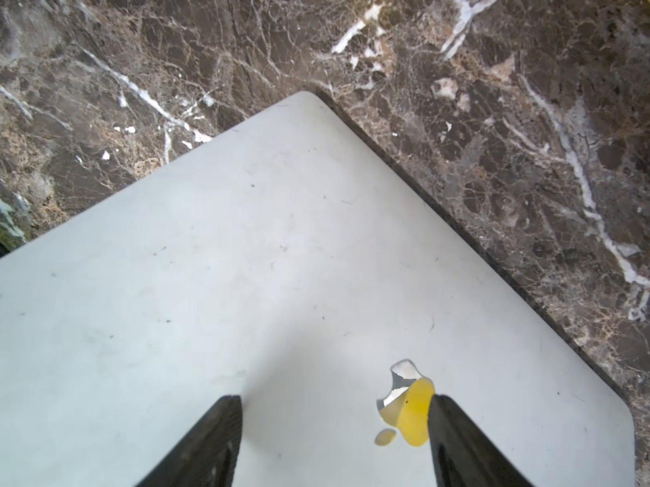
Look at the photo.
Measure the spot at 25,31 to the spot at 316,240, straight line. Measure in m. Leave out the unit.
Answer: 0.288
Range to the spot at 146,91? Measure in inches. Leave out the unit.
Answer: 8.4
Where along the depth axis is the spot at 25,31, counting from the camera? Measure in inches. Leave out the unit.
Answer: 8.8
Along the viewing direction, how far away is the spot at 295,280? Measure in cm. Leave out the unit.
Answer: 13.2
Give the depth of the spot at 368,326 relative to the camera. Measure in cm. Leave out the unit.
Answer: 13.8
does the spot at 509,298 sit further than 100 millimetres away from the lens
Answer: yes
